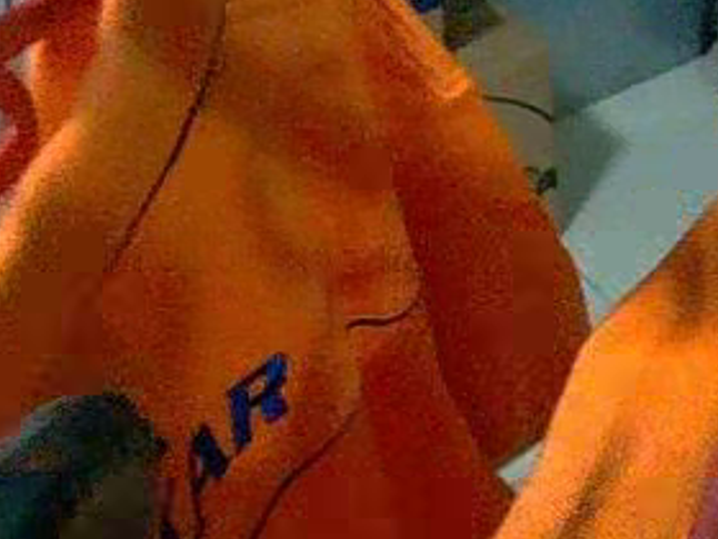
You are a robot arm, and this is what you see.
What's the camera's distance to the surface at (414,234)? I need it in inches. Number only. 14.9
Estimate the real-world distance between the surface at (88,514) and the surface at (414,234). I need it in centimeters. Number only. 30.1
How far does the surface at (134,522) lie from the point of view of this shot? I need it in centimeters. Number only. 9.3
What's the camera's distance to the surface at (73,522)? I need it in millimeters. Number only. 78
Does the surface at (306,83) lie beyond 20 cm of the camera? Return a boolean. True
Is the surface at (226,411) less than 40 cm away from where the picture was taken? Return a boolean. True
